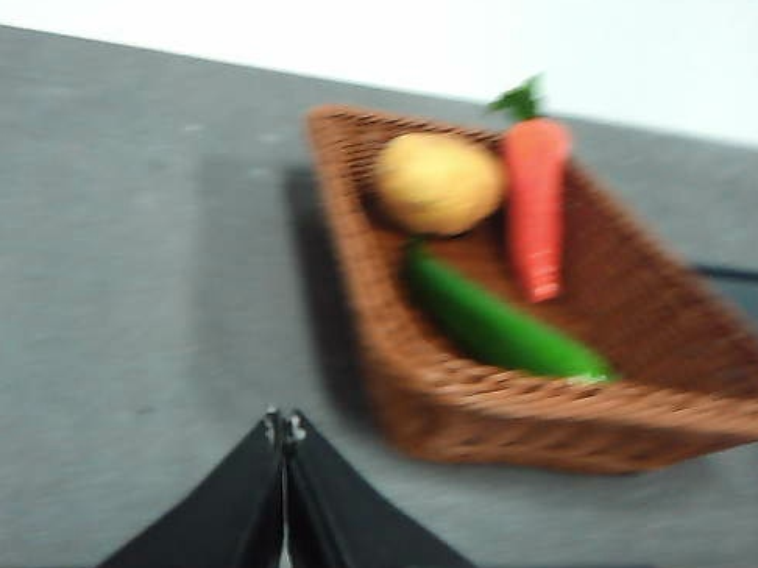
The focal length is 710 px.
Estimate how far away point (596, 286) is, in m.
0.40
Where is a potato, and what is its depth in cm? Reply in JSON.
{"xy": [440, 181], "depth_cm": 41.8}
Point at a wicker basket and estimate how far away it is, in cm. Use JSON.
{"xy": [507, 415], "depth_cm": 25.5}
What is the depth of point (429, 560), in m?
0.08
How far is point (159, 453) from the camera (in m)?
0.28
